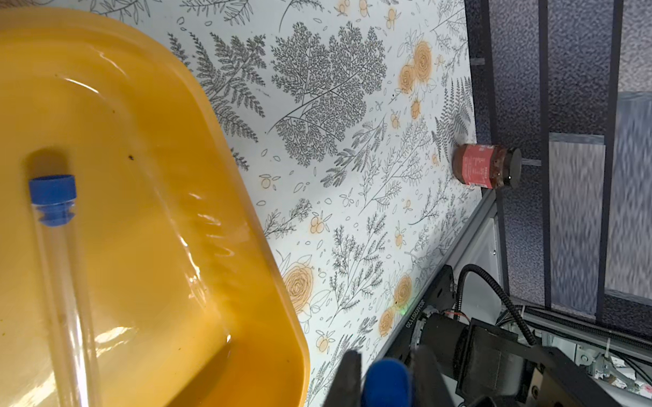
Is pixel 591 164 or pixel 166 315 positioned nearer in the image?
pixel 166 315

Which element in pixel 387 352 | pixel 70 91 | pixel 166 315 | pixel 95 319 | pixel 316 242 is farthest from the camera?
pixel 387 352

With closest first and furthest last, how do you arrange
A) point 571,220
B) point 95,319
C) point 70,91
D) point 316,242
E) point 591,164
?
1. point 70,91
2. point 95,319
3. point 316,242
4. point 591,164
5. point 571,220

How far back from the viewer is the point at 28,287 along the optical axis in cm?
19.6

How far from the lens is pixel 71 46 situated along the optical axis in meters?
0.162

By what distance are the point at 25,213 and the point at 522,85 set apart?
585 mm

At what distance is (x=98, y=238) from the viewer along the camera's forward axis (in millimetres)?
211

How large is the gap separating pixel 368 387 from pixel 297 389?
179mm

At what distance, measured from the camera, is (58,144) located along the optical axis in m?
0.191

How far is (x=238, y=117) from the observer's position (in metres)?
0.255

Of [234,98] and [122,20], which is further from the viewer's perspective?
[234,98]

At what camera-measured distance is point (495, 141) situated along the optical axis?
60.1 centimetres

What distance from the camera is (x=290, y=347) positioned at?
0.803ft

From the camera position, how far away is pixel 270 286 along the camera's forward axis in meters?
0.217

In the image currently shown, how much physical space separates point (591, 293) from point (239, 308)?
2.183 feet

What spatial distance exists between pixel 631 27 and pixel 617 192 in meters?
0.236

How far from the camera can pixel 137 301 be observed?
232 millimetres

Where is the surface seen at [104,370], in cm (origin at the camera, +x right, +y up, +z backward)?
(-11.5, -8.1, -22.7)

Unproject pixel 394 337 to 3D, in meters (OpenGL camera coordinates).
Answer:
(0.088, -0.150, -0.453)

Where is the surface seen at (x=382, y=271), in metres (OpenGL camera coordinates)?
(0.067, -0.069, -0.411)

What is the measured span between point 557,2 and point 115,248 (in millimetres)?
556

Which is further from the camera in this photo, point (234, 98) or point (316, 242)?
point (316, 242)

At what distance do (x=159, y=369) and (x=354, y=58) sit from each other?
0.863 ft
